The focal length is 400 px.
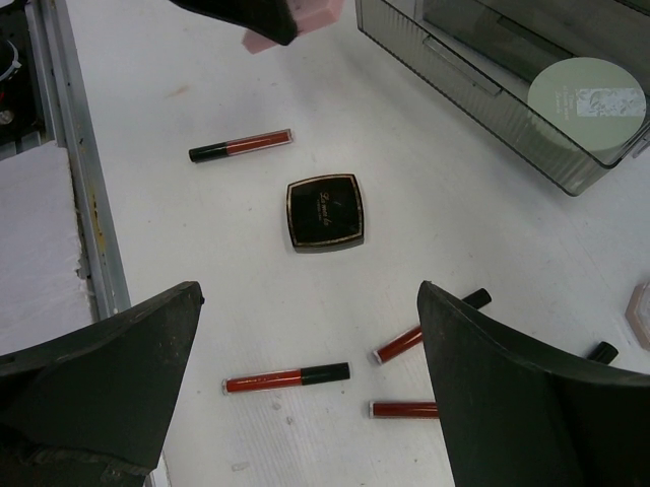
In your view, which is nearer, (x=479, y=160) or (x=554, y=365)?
(x=554, y=365)

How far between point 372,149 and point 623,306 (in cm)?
24.6

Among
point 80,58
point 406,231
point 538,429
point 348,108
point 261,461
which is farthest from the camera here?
point 80,58

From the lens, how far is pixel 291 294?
347 millimetres

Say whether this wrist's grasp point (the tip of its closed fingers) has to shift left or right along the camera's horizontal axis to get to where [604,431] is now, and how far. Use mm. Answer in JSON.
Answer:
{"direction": "right", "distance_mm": 45}

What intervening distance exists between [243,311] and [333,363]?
0.091 metres

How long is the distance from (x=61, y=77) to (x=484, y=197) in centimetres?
50.5

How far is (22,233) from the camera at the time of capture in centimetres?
40.2

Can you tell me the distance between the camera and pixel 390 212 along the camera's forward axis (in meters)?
0.358

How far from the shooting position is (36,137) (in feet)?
1.464

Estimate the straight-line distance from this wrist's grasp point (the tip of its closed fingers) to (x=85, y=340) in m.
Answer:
0.077

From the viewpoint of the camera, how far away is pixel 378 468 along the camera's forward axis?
0.970ft

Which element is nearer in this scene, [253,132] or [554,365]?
[554,365]

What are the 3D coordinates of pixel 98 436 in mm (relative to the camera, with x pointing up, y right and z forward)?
(-40, -49, 85)

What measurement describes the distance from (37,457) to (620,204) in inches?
16.01

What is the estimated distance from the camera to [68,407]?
0.246ft

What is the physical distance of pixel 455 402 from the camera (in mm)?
110

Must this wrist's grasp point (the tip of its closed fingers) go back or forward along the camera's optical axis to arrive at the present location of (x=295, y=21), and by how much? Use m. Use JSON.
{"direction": "forward", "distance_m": 0.089}

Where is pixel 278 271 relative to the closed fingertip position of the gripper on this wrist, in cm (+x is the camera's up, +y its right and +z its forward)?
(-0.3, -3.5, 20.6)

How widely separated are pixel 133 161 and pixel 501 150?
14.42 inches

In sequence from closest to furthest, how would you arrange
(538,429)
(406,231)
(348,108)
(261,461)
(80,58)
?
(538,429)
(261,461)
(406,231)
(348,108)
(80,58)

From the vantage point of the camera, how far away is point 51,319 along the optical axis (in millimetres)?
368

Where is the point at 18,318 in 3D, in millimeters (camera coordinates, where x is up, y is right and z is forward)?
(-65, -290, 372)

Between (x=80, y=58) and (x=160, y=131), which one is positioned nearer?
(x=160, y=131)

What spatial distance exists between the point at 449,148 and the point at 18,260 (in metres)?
0.436

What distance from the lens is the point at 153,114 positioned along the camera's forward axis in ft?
1.414

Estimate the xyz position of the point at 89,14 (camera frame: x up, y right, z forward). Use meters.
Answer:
(0.296, -0.296, 0.495)
